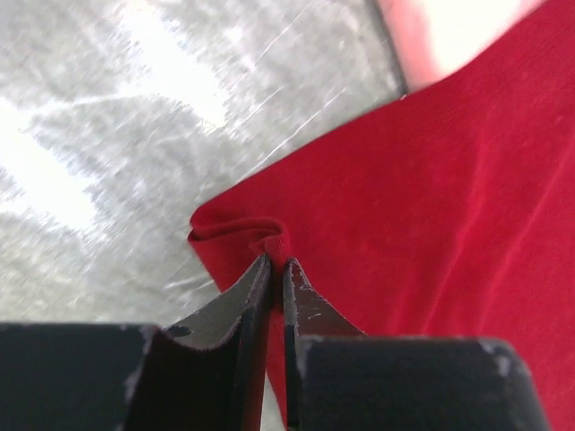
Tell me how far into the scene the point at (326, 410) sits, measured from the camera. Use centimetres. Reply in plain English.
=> In this image, the depth of the point at (326, 410) is roughly 3cm.
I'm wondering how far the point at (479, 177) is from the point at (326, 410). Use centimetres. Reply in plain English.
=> The point at (326, 410) and the point at (479, 177) are 23cm apart.
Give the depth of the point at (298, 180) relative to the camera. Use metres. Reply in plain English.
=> The distance between the lens and the point at (298, 180) is 0.20m.
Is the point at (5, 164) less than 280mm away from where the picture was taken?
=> Yes
